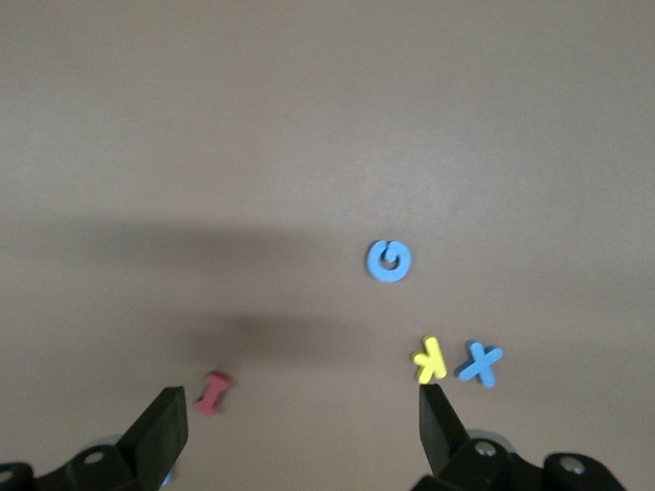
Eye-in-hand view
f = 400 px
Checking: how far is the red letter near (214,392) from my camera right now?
around 29.6 centimetres
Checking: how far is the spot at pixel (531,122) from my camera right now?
around 29.3 centimetres
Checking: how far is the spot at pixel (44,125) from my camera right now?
around 28.4 centimetres
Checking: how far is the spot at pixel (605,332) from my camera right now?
around 30.8 centimetres
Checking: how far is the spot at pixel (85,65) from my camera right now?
around 28.2 centimetres
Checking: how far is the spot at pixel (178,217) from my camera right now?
around 29.2 centimetres
